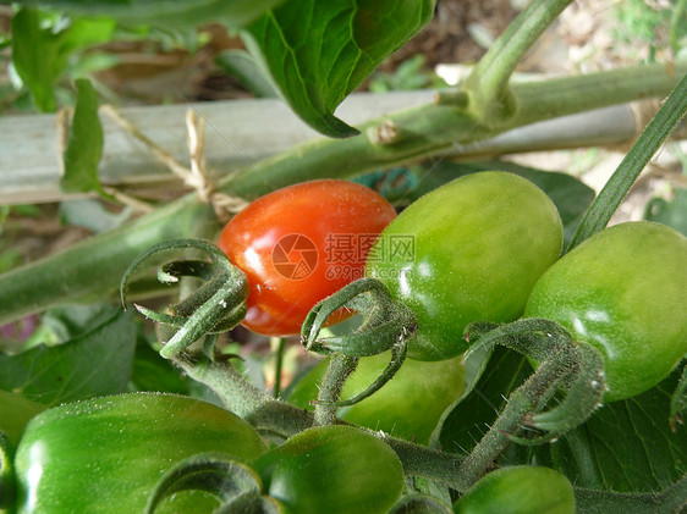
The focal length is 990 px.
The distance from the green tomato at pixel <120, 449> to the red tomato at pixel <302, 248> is 2.0 in.
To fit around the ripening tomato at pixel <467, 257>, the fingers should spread 1.0 in.
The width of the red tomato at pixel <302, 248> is 0.8 in.
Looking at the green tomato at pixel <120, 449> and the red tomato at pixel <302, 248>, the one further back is the red tomato.
